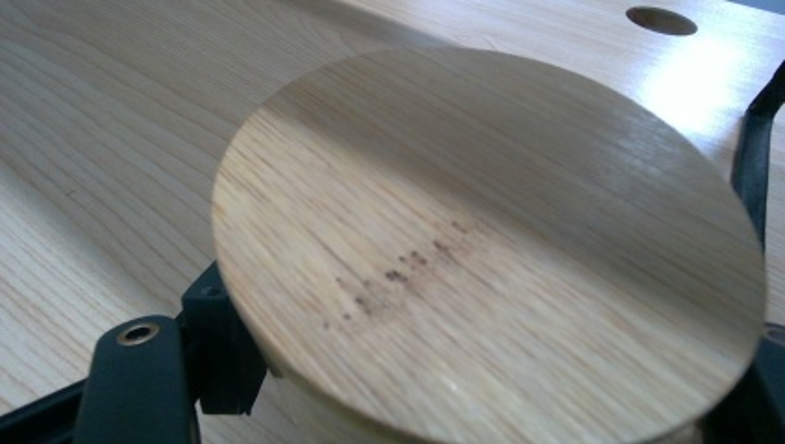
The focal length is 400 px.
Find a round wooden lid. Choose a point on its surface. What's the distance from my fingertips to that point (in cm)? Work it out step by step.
Where the fingertips would meet: at (423, 244), depth ≈ 11.2 cm
Round wooden lid: at (491, 243), depth ≈ 4.2 cm
Ahead = object depth − fingertip depth = 4.2 − 11.2 = -7.0 cm
Right of the fingertips ≈ 0.2 cm
Down from the fingertips ≈ -0.4 cm
Total distance = √(ahead² + right² + down²) = √((-7.0)² + 0.2² + (-0.4)²) = 7.0 cm
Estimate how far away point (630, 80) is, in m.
0.238
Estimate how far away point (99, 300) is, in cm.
12.7
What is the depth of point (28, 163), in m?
0.164
